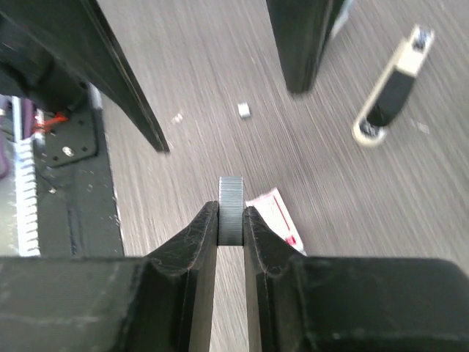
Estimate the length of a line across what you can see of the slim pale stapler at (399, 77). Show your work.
Physical size: about 15.3 cm
Edges: (361, 144), (427, 29)
Apparent size = sqrt((427 - 361)^2 + (144 - 29)^2) = 133 px
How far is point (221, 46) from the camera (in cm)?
39.5
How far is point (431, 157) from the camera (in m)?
0.320
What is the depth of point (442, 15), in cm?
36.8
